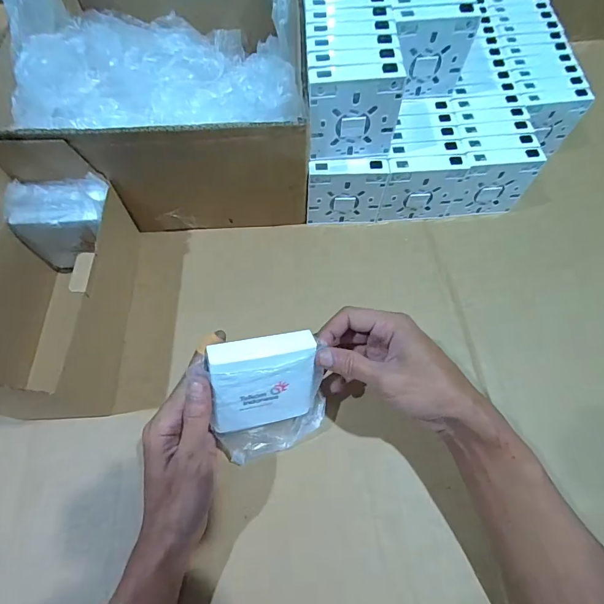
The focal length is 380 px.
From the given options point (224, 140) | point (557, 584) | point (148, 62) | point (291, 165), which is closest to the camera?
point (557, 584)

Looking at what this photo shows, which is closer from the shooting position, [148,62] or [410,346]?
[410,346]

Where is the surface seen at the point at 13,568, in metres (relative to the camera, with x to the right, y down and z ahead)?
(-0.246, 0.227, 0.321)

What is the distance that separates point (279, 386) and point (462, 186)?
31.0cm

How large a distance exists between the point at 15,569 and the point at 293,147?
444 mm

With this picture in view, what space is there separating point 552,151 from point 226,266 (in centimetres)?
46.4

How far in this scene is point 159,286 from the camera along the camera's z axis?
1.434 ft

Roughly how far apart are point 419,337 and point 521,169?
25.7 centimetres

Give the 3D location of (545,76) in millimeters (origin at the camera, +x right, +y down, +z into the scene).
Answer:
(299, -277, 463)

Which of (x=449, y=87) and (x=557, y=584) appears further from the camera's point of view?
(x=449, y=87)

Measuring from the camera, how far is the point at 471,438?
28.1 centimetres

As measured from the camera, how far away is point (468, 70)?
464 mm

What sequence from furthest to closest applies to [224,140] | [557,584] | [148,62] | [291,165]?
[148,62] > [291,165] > [224,140] > [557,584]

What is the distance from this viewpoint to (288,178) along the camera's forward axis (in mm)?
397

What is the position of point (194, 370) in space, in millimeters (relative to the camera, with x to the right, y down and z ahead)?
(-84, 53, 294)

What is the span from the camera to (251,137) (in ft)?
1.132

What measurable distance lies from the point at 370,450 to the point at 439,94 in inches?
15.95

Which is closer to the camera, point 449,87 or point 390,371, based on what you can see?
point 390,371

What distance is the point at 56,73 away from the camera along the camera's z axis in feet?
1.227

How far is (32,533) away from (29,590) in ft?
0.138

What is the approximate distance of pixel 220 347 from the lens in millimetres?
295

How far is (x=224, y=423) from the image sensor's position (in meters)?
0.322

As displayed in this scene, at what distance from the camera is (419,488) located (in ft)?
1.138
